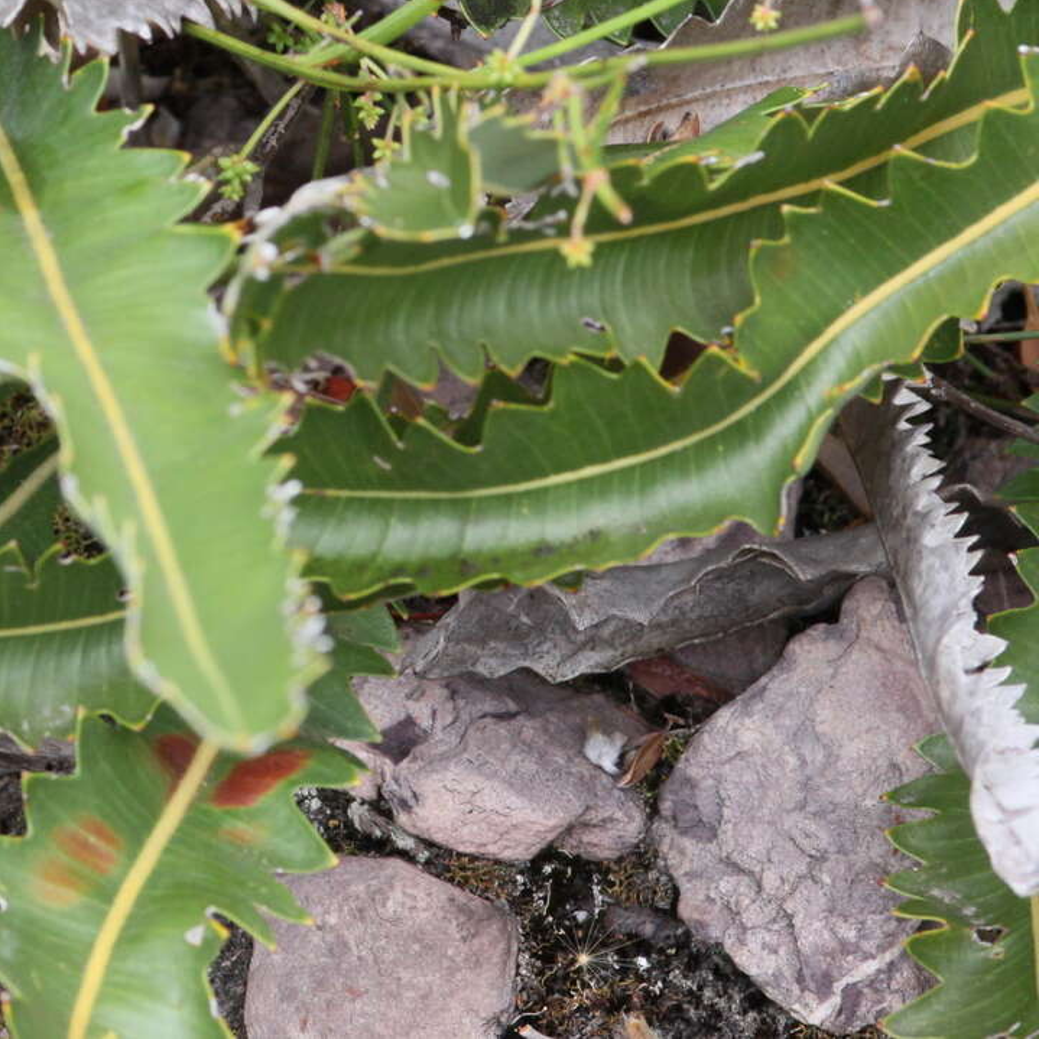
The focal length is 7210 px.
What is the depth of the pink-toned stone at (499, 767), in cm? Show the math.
Edge pixels: (354, 796), (634, 792)
Actual span ≈ 5.6 cm
Span in the image = √((634 − 354)² + (796 − 792)²) = 280 px
Depth = focal length × actual span / span in the image = 7210 × 5.6 / 280 = 144.2 cm
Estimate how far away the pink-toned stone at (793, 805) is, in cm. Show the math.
Edge pixels: (867, 578), (844, 1034)
Actual span ≈ 9.1 cm
Span in the image = √((867 − 844)² + (1034 − 578)²) = 457 px
Depth = focal length × actual span / span in the image = 7210 × 9.1 / 457 = 143.6 cm
